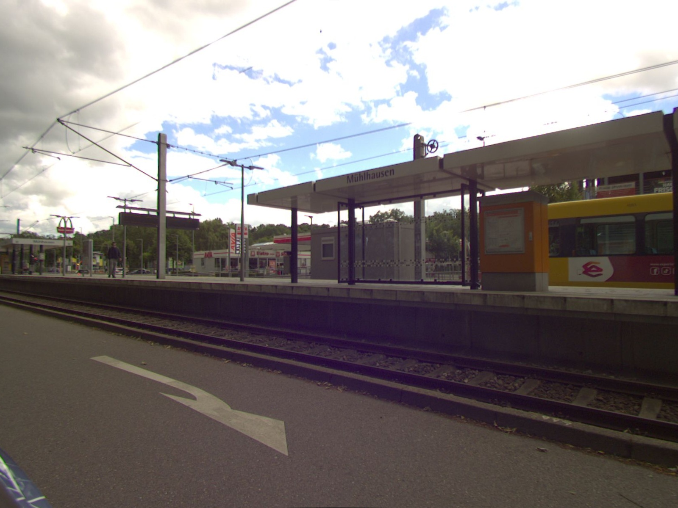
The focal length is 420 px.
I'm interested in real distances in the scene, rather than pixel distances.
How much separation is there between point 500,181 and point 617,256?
17.2ft

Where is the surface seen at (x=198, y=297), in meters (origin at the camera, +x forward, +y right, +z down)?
(14.20, -4.72, 1.41)

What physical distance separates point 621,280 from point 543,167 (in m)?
5.89

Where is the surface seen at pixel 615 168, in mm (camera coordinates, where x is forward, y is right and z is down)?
(8399, 5466, -1644)

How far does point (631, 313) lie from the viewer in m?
5.82

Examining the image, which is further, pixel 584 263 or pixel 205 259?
pixel 205 259

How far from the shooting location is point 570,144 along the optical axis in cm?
687

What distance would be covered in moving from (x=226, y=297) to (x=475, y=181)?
810cm

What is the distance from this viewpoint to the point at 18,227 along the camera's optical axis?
1966 inches

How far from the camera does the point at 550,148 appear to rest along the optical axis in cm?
704

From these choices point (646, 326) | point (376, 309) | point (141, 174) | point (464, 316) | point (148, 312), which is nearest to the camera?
point (646, 326)

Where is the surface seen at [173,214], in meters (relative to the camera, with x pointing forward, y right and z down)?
(20.09, -7.87, -1.83)

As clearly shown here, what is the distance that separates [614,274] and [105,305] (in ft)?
63.5

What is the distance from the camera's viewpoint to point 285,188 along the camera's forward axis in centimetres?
1150

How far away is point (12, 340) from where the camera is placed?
8.68 meters

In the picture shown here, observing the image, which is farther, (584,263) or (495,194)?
(584,263)

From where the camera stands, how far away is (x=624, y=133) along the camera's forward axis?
6.38 metres

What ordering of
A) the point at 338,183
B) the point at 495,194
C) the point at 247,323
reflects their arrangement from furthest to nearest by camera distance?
the point at 247,323, the point at 338,183, the point at 495,194

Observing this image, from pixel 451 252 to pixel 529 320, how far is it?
34.5 m

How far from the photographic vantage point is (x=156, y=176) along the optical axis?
1967 centimetres

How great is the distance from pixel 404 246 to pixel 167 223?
1099 cm

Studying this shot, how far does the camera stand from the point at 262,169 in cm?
1603

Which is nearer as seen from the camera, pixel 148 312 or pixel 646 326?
pixel 646 326
